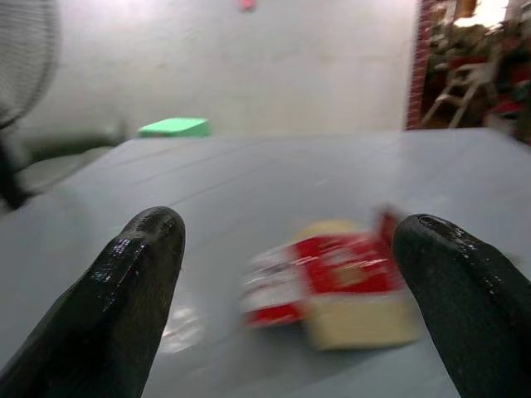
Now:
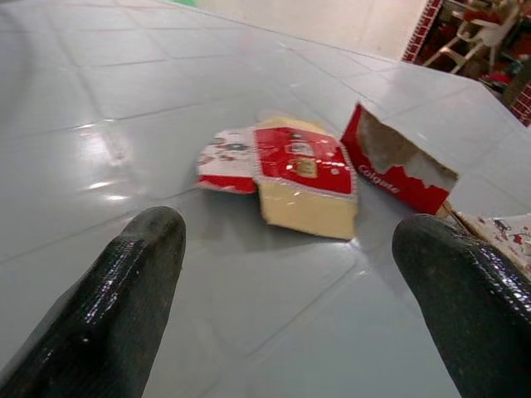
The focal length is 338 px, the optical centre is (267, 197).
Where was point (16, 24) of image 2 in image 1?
[73, 199]
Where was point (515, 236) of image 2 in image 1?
out of view
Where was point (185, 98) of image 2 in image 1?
[222, 227]
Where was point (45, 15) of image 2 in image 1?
[93, 183]
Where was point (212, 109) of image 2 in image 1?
[248, 231]
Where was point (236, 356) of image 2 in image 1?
out of view
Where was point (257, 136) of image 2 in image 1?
[296, 251]
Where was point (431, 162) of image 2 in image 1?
hidden
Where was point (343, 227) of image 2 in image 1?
[404, 328]
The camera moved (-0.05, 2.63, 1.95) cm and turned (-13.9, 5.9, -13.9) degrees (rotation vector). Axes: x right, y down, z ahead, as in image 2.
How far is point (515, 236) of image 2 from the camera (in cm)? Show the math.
Match in image 1: out of view, so can't triangulate
Depth ≈ 26.2 cm
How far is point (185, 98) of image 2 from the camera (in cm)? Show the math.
Match in image 1: (222, 227)
Lens distortion: small
Without the rotation = (222, 227) rotated by (13.9, -5.9, 13.9) degrees = (189, 129)
Disparity in y = 129 − 98 = 31 px
Pixels from centre = 129 − 197 = -68 px
Depth = (focal length × move down − pixels from centre × move ahead) ÷ disparity = (338 × 2.63 − (-68) × 1.95) ÷ 31 = (888.94 − (-132.6)) ÷ 31 = 1021.54 ÷ 31 = 33.0 cm
